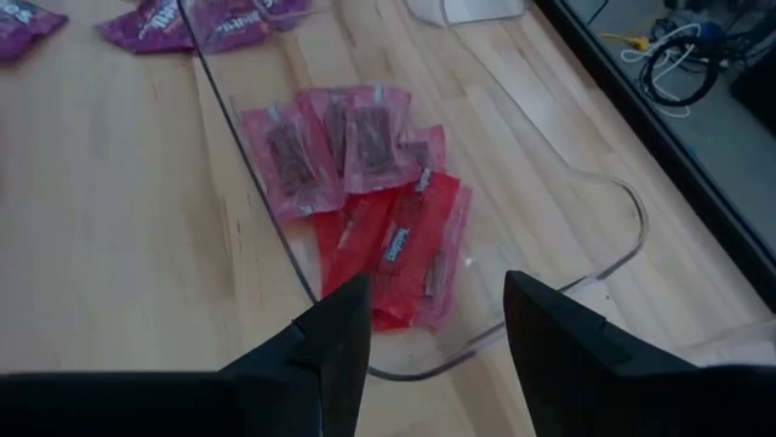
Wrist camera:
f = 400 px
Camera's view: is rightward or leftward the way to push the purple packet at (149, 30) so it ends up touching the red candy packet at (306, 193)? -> rightward
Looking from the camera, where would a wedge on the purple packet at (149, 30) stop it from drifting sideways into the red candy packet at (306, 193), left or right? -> right
